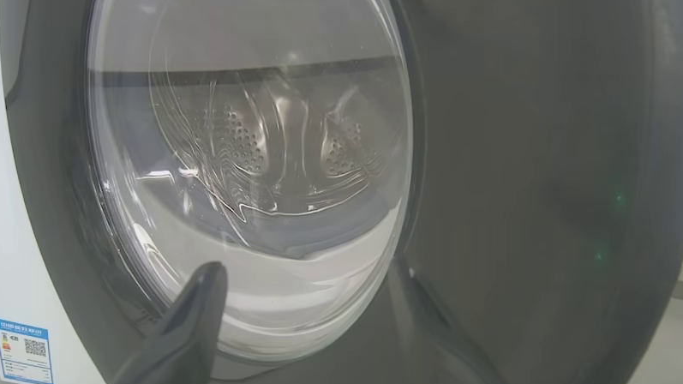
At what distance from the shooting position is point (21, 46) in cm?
33.0

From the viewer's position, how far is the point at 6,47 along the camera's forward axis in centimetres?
33.8

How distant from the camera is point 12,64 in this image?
34.1 centimetres

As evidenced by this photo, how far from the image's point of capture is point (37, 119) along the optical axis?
0.347 m

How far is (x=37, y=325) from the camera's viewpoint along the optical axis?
0.482 metres

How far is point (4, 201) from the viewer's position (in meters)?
0.419

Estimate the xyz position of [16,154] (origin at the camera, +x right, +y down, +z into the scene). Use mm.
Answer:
(-297, -35, 369)

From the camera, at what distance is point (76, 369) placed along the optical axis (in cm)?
51.3

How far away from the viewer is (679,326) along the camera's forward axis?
4.243ft

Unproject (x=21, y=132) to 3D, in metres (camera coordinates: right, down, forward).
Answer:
(-0.281, -0.053, 0.356)

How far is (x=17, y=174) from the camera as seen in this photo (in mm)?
375
